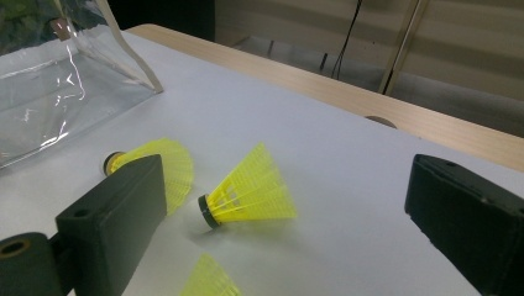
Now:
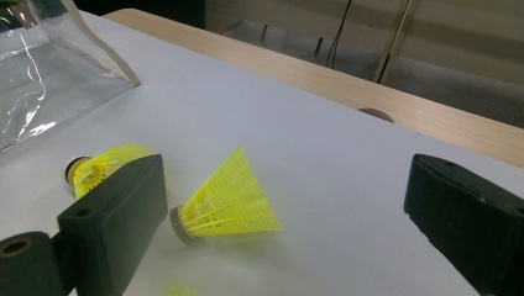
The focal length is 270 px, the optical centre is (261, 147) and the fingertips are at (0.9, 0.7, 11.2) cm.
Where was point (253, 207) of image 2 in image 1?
[273, 194]
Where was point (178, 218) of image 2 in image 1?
[206, 204]
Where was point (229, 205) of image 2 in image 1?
[252, 193]
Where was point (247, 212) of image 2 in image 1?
[268, 198]
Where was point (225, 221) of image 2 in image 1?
[248, 206]
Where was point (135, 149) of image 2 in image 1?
[168, 144]
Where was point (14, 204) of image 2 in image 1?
[57, 192]
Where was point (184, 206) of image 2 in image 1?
[211, 194]
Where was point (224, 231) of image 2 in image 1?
[246, 216]
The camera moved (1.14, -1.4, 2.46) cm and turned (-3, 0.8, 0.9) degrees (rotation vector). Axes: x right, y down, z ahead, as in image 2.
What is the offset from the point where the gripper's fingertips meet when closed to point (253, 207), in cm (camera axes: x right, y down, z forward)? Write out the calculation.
In image 1: (273, 194)
Lens distortion: small
Without the rotation = (273, 194) rotated by (3, -0.8, -0.9) degrees = (270, 179)
Parallax in y = 179 - 207 = -28 px
Pixels from centre = 179 - 147 = 32 px
Depth = (focal length × move down - pixels from centre × move ahead) / parallax = (270 × (-1.4) - 32 × 2.46) / (-28) = (-378 - 78.72) / (-28) = -456.72 / (-28) = 16.3 cm
Right of the camera = (x - centre x) × depth / focal length = (253 - 261) × 16.3 / 270 = -0.5 cm
Down from the camera = (y - centre y) × depth / focal length = (207 - 147) × 16.3 / 270 = 3.6 cm
From the fingertips = (right, down, depth) - fingertips = (-0.5, 3.6, 16.3) - (0.9, 0.7, 11.2) = (-1.4, 2.9, 5.1) cm
Between the fingers? no
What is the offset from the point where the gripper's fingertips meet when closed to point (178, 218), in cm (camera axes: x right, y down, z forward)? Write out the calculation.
In image 1: (206, 204)
Lens distortion: small
Without the rotation = (206, 204) rotated by (3, -0.8, -0.9) degrees = (203, 190)
Parallax in y = 190 - 218 = -28 px
Pixels from centre = 190 - 147 = 43 px
Depth = (focal length × move down - pixels from centre × move ahead) / parallax = (270 × (-1.4) - 43 × 2.46) / (-28) = (-378 - 105.78) / (-28) = -483.78 / (-28) = 17.3 cm
Right of the camera = (x - centre x) × depth / focal length = (178 - 261) × 17.3 / 270 = -5.3 cm
Down from the camera = (y - centre y) × depth / focal length = (218 - 147) × 17.3 / 270 = 4.5 cm
From the fingertips = (right, down, depth) - fingertips = (-5.3, 4.5, 17.3) - (0.9, 0.7, 11.2) = (-6.2, 3.8, 6.1) cm
Between the fingers? no
